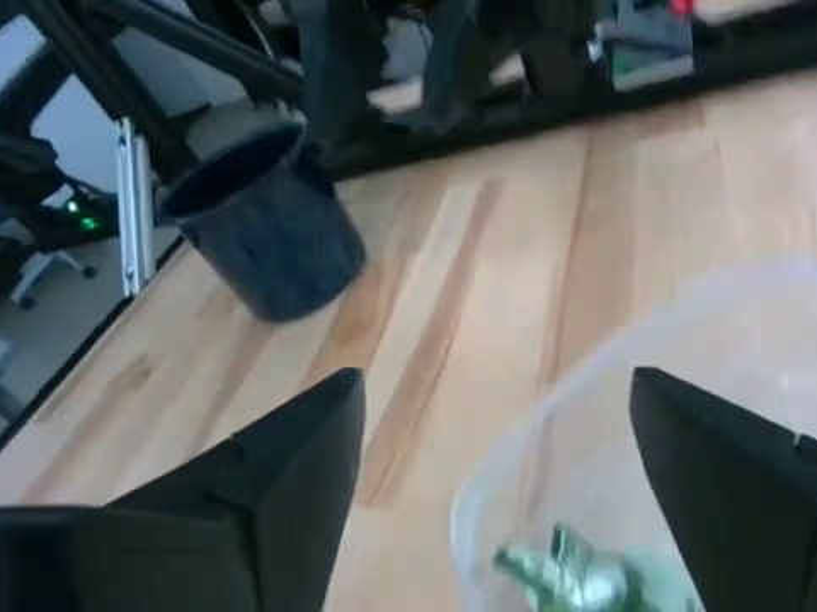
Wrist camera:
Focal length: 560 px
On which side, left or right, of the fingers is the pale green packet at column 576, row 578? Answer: right
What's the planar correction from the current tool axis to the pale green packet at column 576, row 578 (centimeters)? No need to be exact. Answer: right by 3 cm; down by 8 cm
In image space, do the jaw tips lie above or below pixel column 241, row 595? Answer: above
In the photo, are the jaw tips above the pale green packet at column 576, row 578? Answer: yes
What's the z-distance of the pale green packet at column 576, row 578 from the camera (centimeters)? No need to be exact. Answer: around 16 cm
